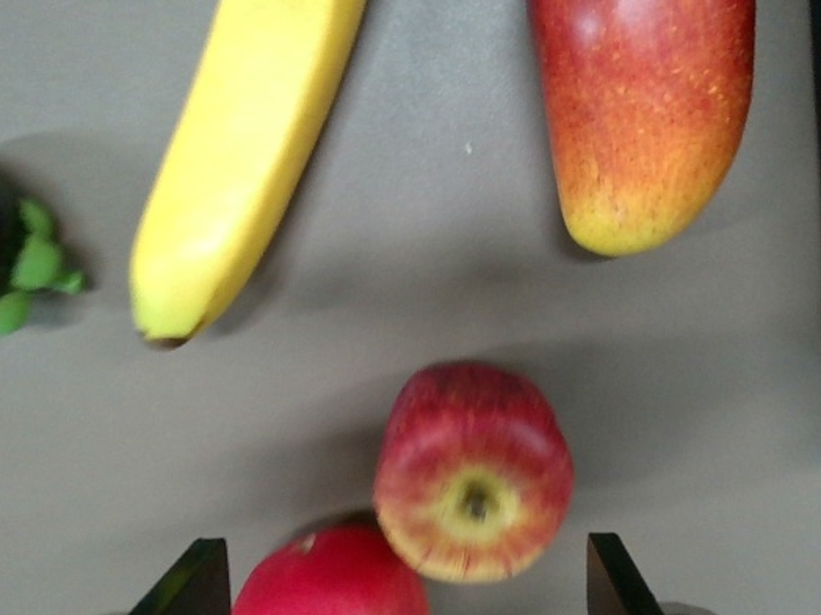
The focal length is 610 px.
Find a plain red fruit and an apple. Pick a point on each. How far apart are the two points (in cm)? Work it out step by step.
Plain red fruit: at (328, 614), depth ≈ 20.8 cm
Apple: at (472, 471), depth ≈ 18.7 cm
Gap in the image plane ≈ 7.3 cm
Depth gap = 20.8 − 18.7 = 2.1 cm
Distance = √(gap in the image plane² + depth gap²) = √(7.3² + 2.1²) = 7.6 cm
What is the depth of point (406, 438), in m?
0.193
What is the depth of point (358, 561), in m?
0.224
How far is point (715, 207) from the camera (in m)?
0.226
